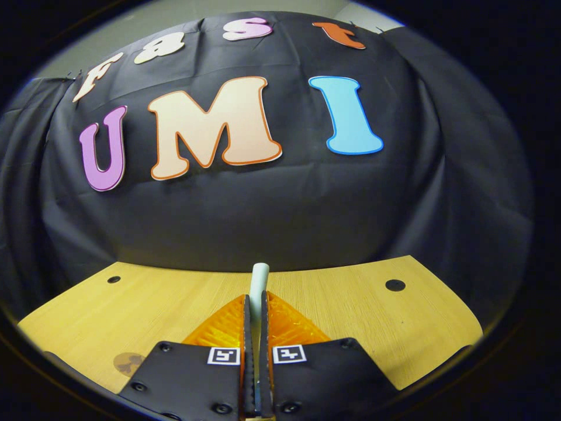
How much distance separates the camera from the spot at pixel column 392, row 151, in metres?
The camera is 0.425 metres from the spot at pixel column 392, row 151.

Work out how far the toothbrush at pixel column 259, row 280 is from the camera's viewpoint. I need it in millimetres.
The depth is 144 millimetres.

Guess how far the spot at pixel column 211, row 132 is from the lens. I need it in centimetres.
Roughly 40.8 centimetres from the viewpoint.

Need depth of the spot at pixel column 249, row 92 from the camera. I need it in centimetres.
39.4 centimetres.

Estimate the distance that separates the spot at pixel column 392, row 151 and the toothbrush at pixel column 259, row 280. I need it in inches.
Roughly 19.6 inches in a straight line.

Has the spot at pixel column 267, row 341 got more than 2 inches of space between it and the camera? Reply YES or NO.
YES.

